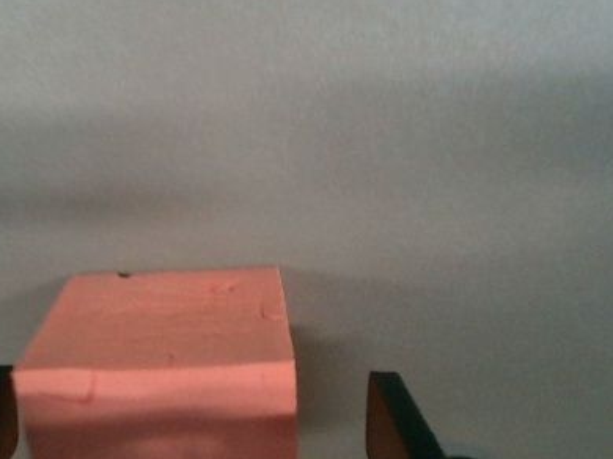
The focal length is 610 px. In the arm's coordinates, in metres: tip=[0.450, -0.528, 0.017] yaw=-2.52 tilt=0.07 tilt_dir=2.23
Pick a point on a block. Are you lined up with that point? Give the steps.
Block: at (154, 381)
Going straight down, the gripper lands at: (193, 406)
Error right in the picture ≈ -0.006 m
Error up in the picture ≈ 0.025 m
Picture right, in the arm's axes = (cos(yaw), sin(yaw)) = (cos(-2.52), sin(-2.52)) = (-0.813, -0.582)
Picture up, in the arm's axes = (-sin(yaw), cos(yaw)) = (0.582, -0.813)
Move = error right × picture right + error up × picture up = -0.006 × (-0.813, -0.582) + 0.025 × (0.582, -0.813) = (0.019, -0.017) m
Goal = tip + move = (0.450, -0.528) + (0.019, -0.017) = (0.469, -0.545) m
Distance to move = √(0.019² + (-0.017)²) = 0.025 m
Lined up (within 0.02 m)? 0.025 ≥ 0.02, so no
